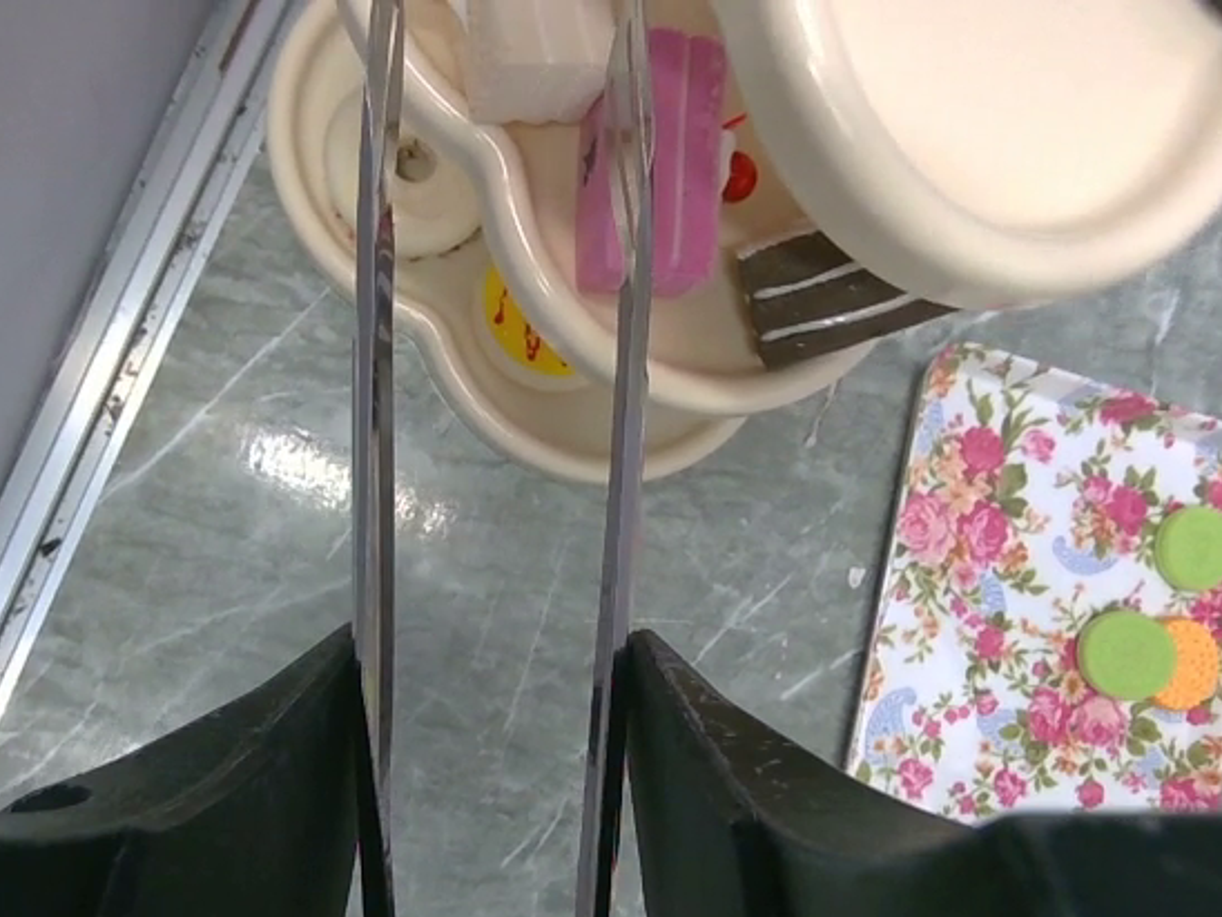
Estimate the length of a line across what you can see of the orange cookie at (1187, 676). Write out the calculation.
Real span: about 4.7 cm
Opposite edges: (1183, 711), (1194, 620)
Span in the image = sqrt((1194 - 1183)^2 + (711 - 620)^2) = 92 px
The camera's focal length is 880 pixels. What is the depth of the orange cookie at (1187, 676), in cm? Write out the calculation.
Distance = focal length * real span / span in the image = 880 * 4.7 / 92 = 45.0 cm
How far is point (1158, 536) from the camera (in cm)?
44.9
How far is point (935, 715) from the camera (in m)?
0.423
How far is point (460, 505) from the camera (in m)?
0.378
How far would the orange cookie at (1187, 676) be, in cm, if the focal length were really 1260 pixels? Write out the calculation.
Distance = focal length * real span / span in the image = 1260 * 4.7 / 92 = 64.4 cm
